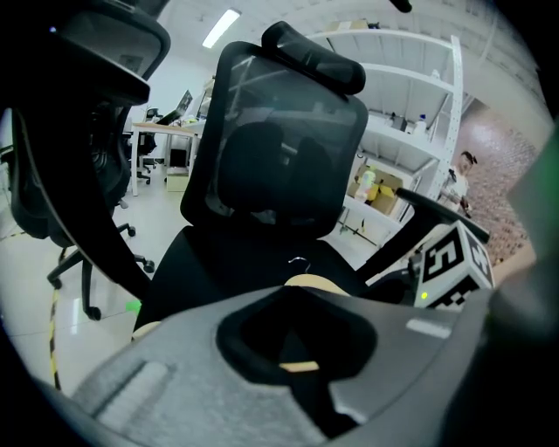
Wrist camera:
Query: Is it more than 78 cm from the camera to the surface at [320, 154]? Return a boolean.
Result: False
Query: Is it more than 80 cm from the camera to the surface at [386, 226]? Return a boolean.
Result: False
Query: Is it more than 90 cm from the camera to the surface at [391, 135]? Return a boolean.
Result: False
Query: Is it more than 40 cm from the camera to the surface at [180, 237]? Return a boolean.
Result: False
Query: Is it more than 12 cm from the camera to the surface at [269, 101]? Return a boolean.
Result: True
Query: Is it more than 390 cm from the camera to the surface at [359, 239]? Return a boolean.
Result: False
